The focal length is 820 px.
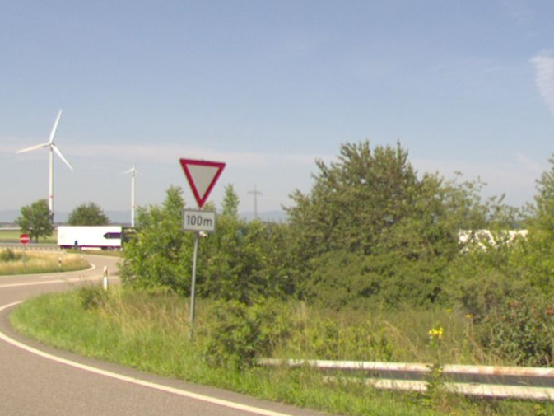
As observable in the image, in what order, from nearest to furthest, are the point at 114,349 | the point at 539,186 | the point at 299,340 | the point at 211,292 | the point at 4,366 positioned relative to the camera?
the point at 299,340 < the point at 4,366 < the point at 114,349 < the point at 211,292 < the point at 539,186

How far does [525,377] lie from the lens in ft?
32.6

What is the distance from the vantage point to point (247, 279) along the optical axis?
34737 mm

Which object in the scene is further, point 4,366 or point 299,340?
point 4,366

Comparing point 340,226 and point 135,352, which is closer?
point 135,352

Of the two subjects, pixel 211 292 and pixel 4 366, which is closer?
pixel 4 366

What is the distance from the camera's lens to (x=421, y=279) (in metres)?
35.0

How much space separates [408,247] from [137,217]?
41.6ft

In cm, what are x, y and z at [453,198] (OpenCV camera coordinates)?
(837, -44, 3824)

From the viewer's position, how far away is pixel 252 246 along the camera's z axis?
35.4 meters

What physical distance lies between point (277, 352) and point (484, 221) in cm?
2889

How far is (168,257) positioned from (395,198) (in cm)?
1238

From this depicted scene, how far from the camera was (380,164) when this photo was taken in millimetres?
42256

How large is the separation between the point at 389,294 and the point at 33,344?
831 inches

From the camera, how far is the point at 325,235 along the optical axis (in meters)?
40.7

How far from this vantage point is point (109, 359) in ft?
41.4

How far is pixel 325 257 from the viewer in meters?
40.6

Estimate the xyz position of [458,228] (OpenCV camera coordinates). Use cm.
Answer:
(830, 93, 3695)

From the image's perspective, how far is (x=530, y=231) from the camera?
3512 cm

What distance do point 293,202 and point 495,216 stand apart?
10.7 metres

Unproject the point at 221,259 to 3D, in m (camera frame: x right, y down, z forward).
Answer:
(-2.19, 2.00, 33.15)

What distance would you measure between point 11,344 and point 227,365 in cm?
692

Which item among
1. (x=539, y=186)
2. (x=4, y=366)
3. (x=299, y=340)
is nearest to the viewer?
(x=299, y=340)
